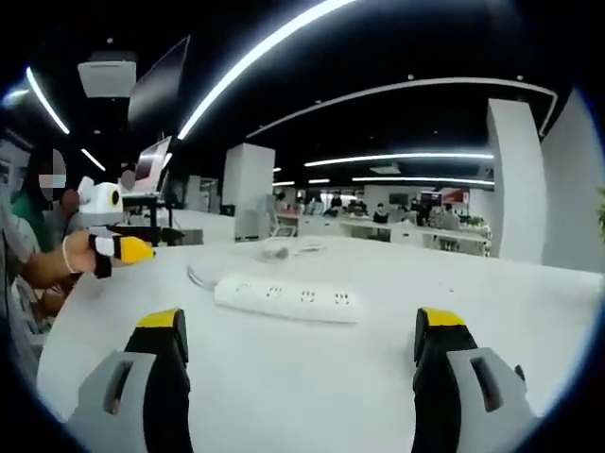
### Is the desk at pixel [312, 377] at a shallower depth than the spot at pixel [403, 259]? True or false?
true

